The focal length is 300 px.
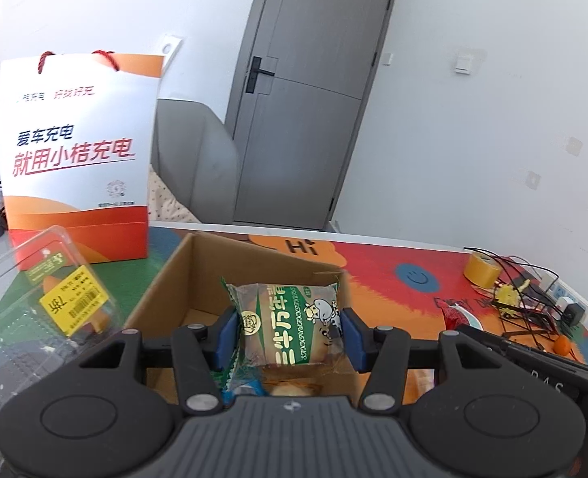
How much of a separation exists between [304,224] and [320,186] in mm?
313

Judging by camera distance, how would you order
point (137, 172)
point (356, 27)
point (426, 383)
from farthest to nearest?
point (356, 27)
point (137, 172)
point (426, 383)

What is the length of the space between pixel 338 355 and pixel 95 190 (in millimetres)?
323

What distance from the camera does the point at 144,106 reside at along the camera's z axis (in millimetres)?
280

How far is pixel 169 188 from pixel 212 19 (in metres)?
1.227

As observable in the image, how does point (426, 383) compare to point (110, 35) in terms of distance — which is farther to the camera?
point (110, 35)

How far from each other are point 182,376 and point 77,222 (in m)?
0.335

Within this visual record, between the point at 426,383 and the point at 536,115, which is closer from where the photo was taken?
the point at 426,383

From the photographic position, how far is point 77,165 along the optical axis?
0.269 metres

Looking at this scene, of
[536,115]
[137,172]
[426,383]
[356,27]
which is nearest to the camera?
[426,383]

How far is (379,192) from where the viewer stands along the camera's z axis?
165.7 cm

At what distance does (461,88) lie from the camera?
3.433ft

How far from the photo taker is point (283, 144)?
186.6cm

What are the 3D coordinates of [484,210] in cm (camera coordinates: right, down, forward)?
(70.6, -10.7, 95.5)

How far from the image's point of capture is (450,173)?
1135mm

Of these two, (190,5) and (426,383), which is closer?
(426,383)

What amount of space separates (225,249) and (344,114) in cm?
181.8

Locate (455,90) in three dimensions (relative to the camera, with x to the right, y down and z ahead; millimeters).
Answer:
(716, -660, 1082)

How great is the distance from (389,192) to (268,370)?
1561 mm

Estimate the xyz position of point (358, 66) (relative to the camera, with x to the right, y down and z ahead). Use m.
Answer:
(0.417, -1.115, 1.696)

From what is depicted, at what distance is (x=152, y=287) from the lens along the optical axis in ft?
0.650

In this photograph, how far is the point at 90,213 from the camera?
0.306m

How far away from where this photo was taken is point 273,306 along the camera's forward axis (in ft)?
0.443
